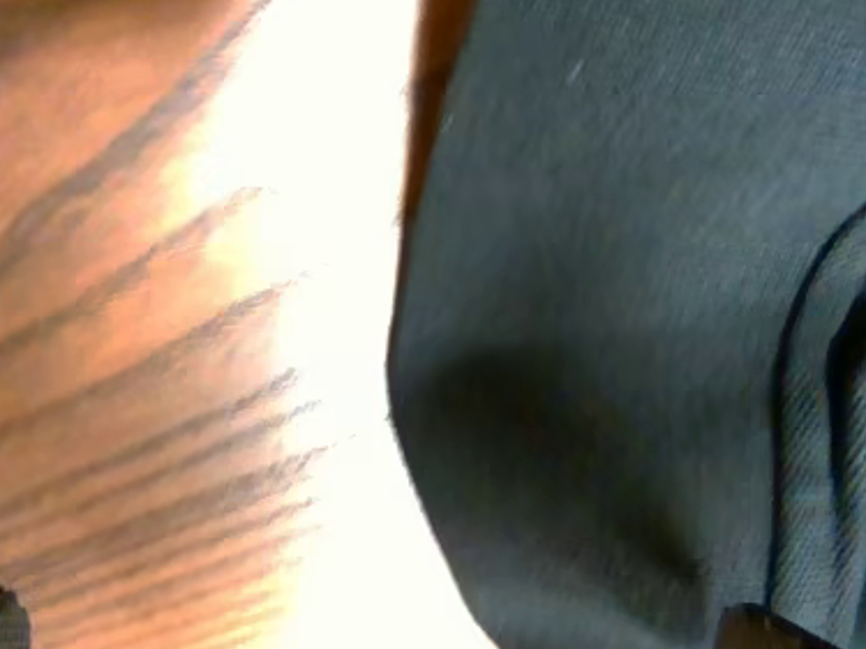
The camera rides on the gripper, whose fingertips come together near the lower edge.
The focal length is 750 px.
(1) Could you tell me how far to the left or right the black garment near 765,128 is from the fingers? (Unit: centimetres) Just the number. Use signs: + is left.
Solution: -5.2
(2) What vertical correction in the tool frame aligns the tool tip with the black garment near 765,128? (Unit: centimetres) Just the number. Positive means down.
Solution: -5.7
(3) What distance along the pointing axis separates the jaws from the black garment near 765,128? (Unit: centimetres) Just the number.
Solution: 3.0
